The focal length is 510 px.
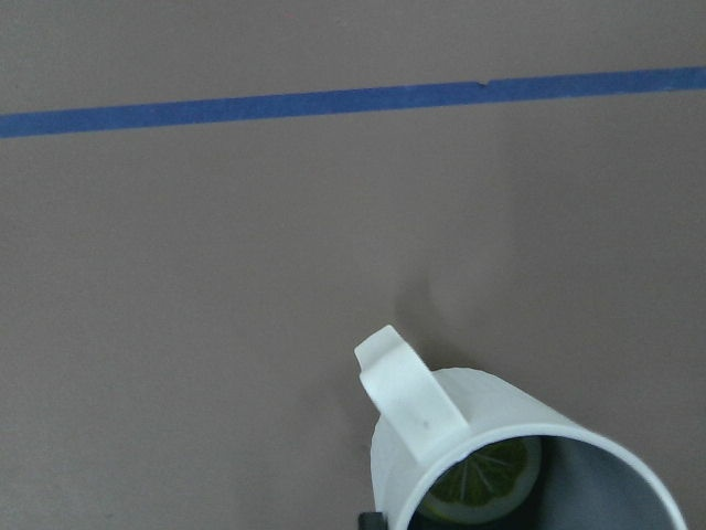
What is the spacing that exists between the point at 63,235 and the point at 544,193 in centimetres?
21.7

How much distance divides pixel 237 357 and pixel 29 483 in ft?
0.377

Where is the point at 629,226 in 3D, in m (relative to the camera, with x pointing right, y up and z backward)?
(0.127, 0.019, -0.236)

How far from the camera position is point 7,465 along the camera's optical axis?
0.237 m

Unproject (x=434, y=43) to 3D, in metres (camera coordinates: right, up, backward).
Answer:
(0.035, 0.098, -0.225)

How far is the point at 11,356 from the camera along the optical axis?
9.14 inches

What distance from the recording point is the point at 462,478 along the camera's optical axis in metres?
0.216

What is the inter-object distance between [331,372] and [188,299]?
7.3cm

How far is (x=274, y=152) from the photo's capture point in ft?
0.746

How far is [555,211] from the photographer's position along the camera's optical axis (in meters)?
0.234

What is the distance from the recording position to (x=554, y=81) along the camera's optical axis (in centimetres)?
22.9

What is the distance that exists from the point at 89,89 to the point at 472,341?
0.204 meters

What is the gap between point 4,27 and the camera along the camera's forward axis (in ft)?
0.717

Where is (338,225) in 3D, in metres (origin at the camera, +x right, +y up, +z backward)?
(-0.007, 0.019, -0.231)

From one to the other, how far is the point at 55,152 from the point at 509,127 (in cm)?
20.1

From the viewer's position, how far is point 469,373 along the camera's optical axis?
232 mm

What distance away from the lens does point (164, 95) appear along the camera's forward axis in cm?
22.4

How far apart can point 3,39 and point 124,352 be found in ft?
0.477
